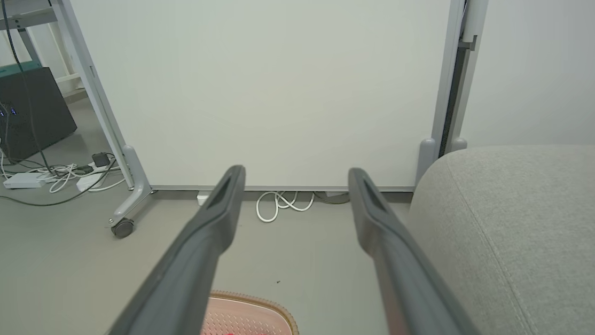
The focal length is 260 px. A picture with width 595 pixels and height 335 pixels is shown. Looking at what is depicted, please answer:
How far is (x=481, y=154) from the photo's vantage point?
0.426 meters

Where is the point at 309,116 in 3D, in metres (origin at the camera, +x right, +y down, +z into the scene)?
(0.032, -0.143, 0.736)

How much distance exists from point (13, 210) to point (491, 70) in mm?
1762

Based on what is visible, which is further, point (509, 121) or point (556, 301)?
point (509, 121)

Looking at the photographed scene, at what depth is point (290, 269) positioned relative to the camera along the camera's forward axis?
687 millimetres

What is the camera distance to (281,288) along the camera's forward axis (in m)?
0.640

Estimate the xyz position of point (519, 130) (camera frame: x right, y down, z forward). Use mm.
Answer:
(585, -97, 666)

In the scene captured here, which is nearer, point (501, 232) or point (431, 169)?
point (501, 232)

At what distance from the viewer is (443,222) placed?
0.367 metres

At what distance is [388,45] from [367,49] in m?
0.050

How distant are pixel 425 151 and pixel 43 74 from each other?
2290 millimetres

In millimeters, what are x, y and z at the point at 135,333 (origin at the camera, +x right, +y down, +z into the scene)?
(-33, 34, 53)

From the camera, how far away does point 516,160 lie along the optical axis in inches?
15.05

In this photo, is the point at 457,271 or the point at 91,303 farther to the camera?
the point at 91,303

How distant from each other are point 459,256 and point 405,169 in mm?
492

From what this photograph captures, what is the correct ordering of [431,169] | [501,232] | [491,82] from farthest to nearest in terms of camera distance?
[491,82]
[431,169]
[501,232]

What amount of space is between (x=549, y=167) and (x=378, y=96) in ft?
1.325

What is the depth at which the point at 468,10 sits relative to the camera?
1.836ft

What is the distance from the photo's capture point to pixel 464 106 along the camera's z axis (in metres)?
0.659

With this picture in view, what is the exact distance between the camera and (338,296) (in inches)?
24.00

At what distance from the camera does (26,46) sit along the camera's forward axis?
154.3 cm

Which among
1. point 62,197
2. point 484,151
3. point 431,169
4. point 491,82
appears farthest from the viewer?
point 62,197

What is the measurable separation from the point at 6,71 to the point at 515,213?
2.318 meters
